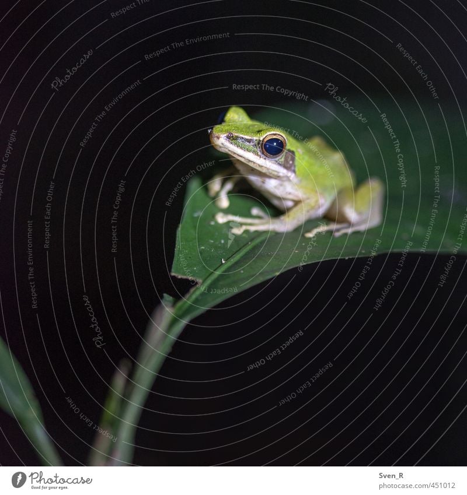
The straight-line distance between the frog near (291, 179) and the green stem near (159, 353) is 7cm.
